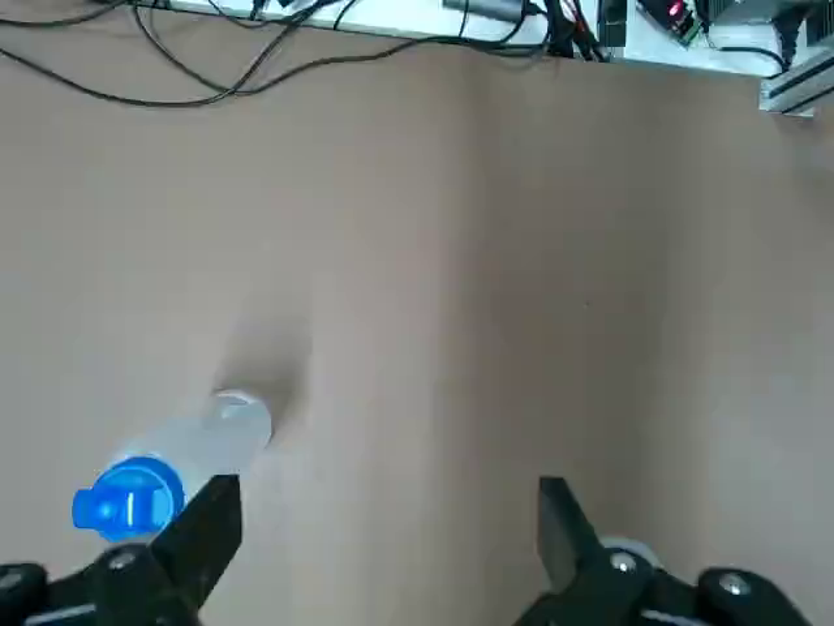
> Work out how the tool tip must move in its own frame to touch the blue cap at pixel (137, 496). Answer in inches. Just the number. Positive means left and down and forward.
+7.6, +3.8, +7.1
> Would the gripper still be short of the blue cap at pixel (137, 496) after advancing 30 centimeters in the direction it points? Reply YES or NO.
NO
